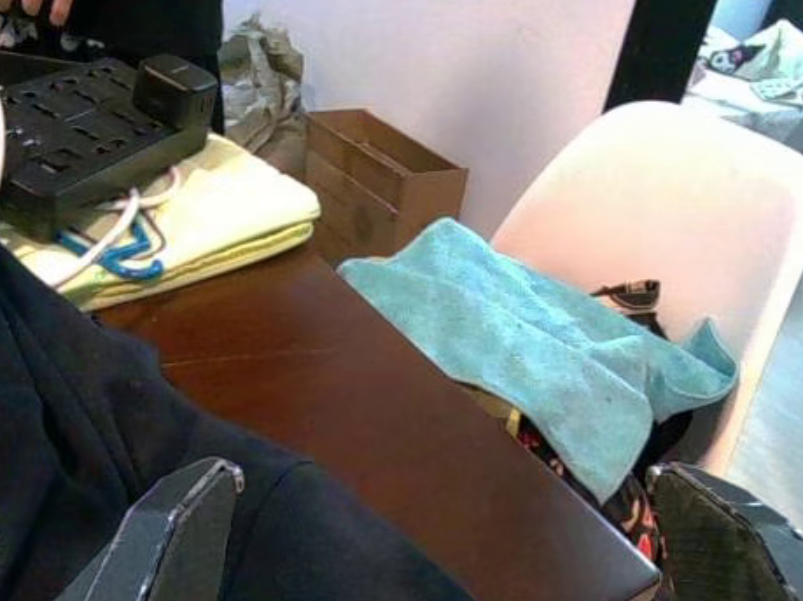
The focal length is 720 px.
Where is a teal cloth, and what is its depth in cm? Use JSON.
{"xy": [509, 331], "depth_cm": 52.1}
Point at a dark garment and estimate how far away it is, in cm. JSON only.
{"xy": [7, 425], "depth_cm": 20.5}
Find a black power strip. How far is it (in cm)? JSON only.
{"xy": [86, 142], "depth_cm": 43.3}
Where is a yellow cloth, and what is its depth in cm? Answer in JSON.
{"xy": [237, 212], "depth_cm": 47.3}
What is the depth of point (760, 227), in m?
0.57
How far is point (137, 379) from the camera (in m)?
0.25
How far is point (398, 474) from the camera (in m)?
0.33
